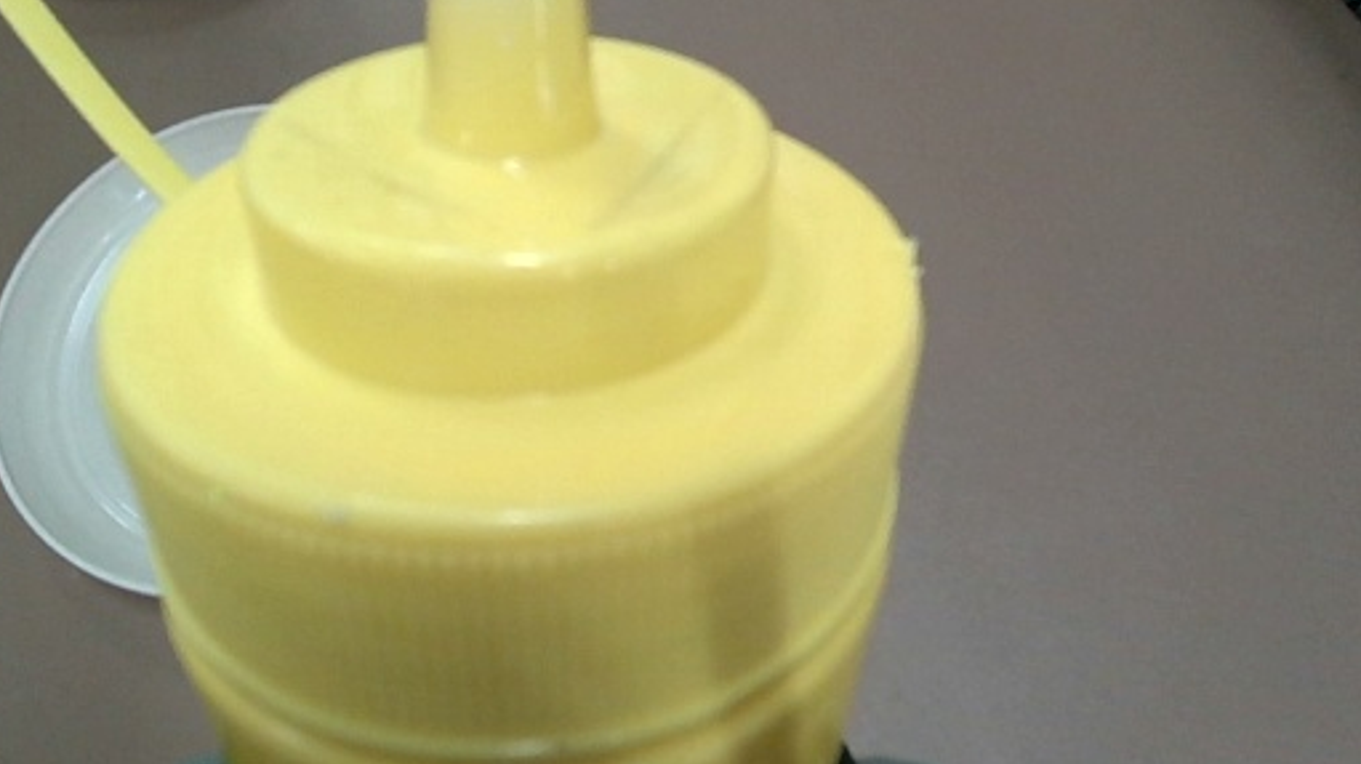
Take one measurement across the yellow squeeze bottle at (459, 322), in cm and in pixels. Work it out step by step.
Actual size: about 5.9 cm
Edges: (102, 322), (922, 322)
Size in pixels = 922 - 102 = 820 px
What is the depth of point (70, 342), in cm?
41.0
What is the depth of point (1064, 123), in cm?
42.8
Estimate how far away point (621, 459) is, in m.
0.06
